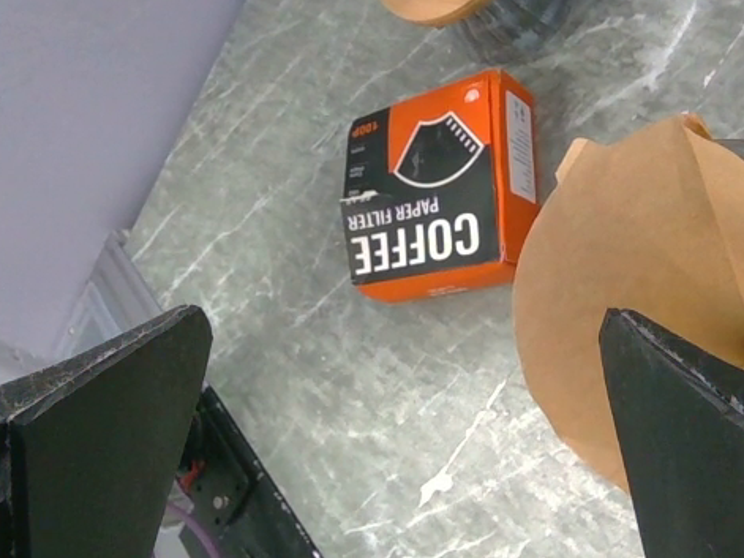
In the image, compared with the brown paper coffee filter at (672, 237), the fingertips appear lower.
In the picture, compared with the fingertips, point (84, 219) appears higher.
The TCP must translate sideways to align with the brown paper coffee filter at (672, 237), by 0.09 metres to the right.
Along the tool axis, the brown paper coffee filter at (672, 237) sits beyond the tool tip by 0.07 metres.
